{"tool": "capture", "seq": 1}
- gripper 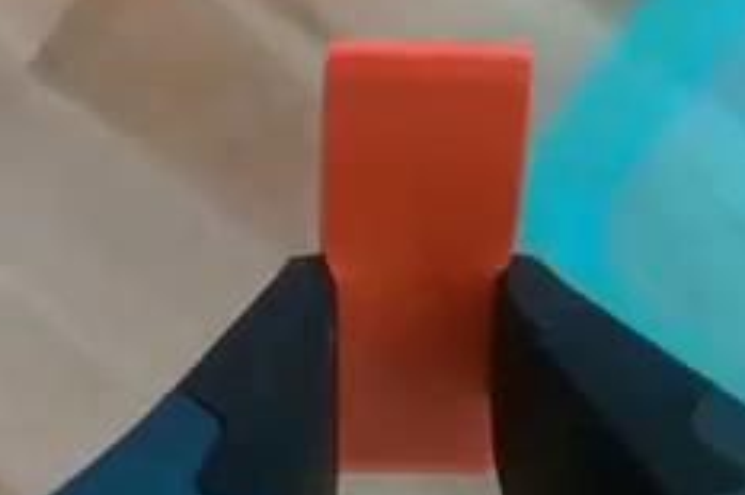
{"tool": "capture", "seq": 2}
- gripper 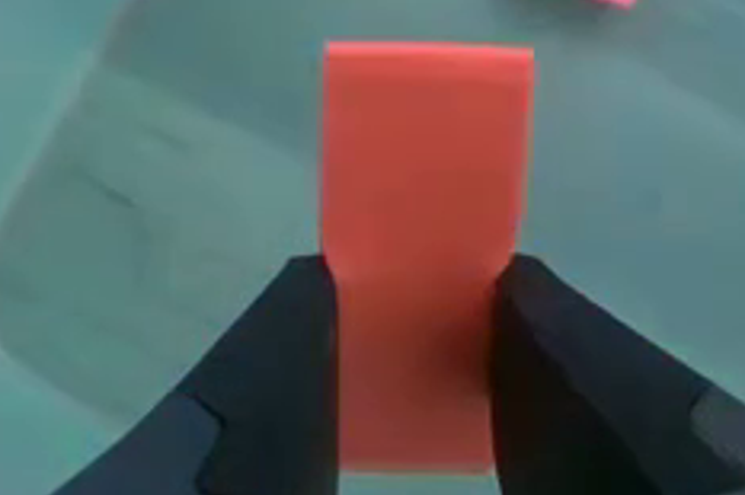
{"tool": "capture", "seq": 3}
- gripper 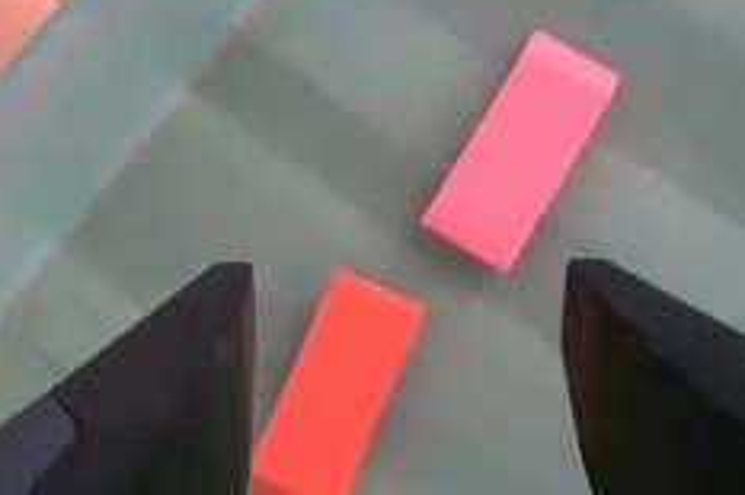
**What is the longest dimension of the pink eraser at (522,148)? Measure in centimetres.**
Looks like 5.1 centimetres.

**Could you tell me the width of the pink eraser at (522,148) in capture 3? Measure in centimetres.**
2.1 centimetres or so.

